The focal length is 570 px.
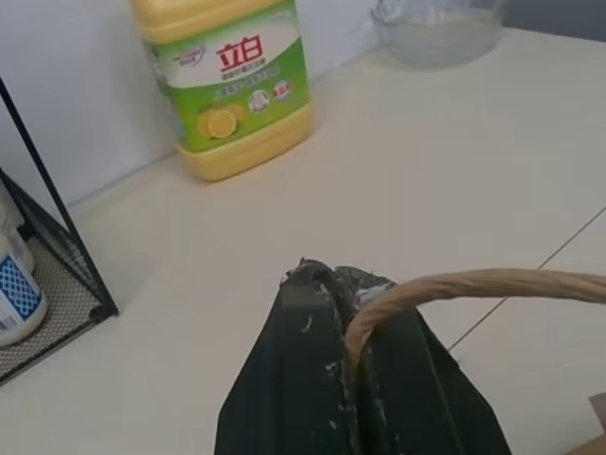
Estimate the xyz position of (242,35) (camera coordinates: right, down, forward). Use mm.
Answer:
(-53, -169, 495)

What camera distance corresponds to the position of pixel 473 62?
68.2cm

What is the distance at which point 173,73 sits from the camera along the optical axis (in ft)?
1.61

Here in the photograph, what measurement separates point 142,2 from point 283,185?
20.4 centimetres

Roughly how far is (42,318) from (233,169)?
229mm

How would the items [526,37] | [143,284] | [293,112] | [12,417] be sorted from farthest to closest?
[526,37] > [293,112] > [143,284] > [12,417]

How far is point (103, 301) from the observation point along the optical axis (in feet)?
1.43

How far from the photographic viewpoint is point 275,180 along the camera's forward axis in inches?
21.93

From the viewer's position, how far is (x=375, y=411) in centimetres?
6.1

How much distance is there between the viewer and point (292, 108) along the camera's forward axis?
1.862 feet

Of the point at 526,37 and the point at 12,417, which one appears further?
the point at 526,37

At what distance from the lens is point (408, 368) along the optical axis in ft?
0.21

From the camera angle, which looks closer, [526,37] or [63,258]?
[63,258]

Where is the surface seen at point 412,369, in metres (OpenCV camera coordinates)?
(0.013, 0.016, 0.065)

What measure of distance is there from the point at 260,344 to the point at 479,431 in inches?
1.11

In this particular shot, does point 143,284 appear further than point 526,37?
No

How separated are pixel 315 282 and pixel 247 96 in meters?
0.47

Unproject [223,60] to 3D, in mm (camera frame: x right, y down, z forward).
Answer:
(-70, -147, 497)

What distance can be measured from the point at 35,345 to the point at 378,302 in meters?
0.41

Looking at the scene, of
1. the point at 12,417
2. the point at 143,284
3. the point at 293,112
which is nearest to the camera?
the point at 12,417

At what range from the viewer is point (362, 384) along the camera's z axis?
2.57 inches

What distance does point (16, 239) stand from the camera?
0.43 meters
